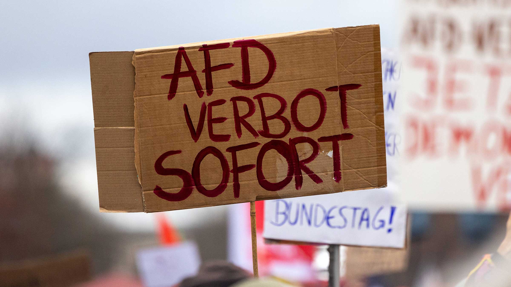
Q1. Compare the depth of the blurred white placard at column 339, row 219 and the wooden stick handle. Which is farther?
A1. The blurred white placard

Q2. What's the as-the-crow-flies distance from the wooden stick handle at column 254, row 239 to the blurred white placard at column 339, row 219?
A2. 0.48 meters

